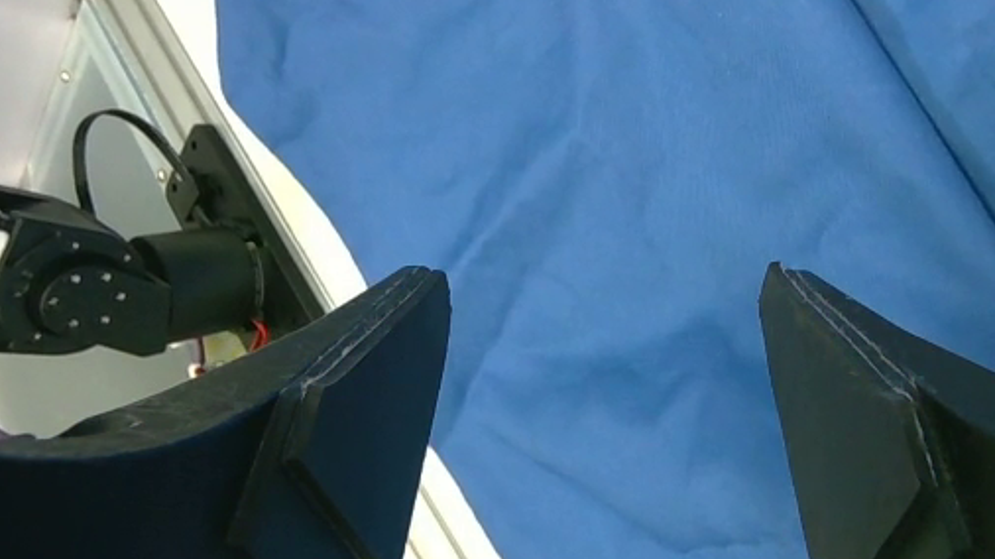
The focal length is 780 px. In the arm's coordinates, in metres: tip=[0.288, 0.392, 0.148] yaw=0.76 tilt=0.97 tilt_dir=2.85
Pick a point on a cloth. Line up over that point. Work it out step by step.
Cloth: pixel (630, 0)
Spot straight below the gripper: (829, 211)
Offset right in the picture ≈ -0.080 m
Offset up in the picture ≈ 0.076 m
Picture right, in the arm's axes = (cos(yaw), sin(yaw)) = (cos(0.76), sin(0.76)) = (0.725, 0.689)
Picture up, in the arm's axes = (-sin(yaw), cos(yaw)) = (-0.689, 0.725)
Move = offset right × picture right + offset up × picture up = -0.080 × (0.725, 0.689) + 0.076 × (-0.689, 0.725) = (-0.110, 0.000) m
New position = tip + move = (0.288, 0.392) + (-0.110, 0.000) = (0.178, 0.392) m
Length of the move = √((-0.110)² + 0.000²) = 0.110 m
Lined up before moving (within 0.02 m)? 0.110 ≥ 0.02, so no
